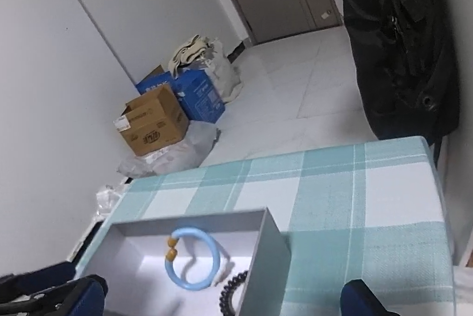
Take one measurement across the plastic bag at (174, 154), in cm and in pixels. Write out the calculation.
True size ≈ 43.8 cm
Endpoints: (135, 177), (217, 130)
Size in the image = √((217 - 135)² + (177 - 130)²) = 95 px
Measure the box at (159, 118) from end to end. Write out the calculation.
True size ≈ 29.2 cm
Endpoints: (123, 138), (180, 107)
Size in the image = √((180 - 123)² + (138 - 107)²) = 65 px
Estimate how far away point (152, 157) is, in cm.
124.6
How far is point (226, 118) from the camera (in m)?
1.50
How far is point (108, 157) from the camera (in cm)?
126.0
